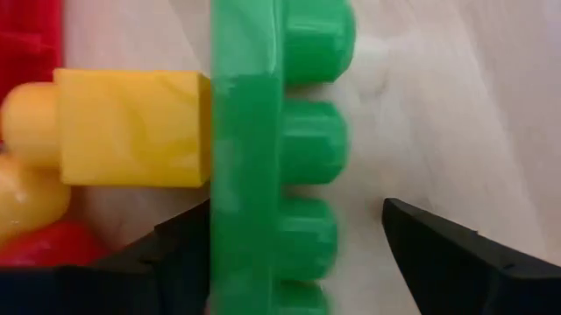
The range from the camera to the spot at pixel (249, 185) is 7.5 centimetres.
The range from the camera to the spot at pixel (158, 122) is 7.4 centimetres.
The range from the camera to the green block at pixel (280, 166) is 7.7 centimetres.
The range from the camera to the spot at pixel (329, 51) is 8.2 centimetres.
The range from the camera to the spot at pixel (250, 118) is 7.3 centimetres.
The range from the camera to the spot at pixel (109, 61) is 10.1 centimetres.
